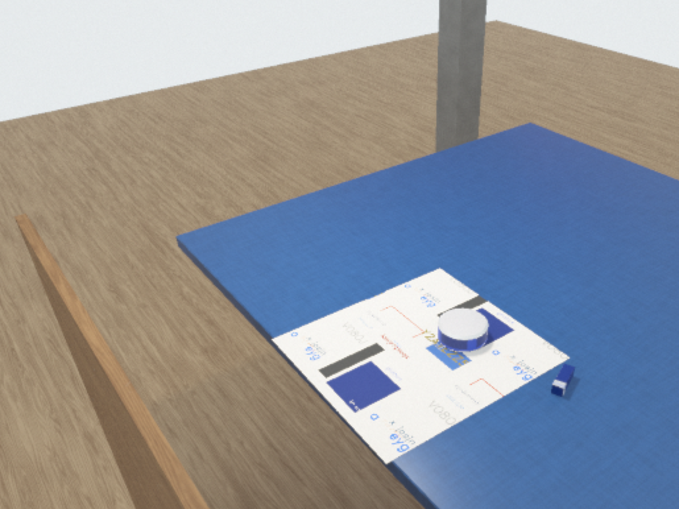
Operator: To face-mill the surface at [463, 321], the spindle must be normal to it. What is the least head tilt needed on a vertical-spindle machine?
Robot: 0 degrees
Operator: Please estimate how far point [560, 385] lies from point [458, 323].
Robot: 201 millimeters
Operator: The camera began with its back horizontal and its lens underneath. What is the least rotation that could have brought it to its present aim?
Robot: 59 degrees
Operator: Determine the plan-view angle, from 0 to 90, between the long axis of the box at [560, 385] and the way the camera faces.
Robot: 37 degrees
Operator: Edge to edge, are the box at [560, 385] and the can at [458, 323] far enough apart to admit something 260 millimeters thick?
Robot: nope
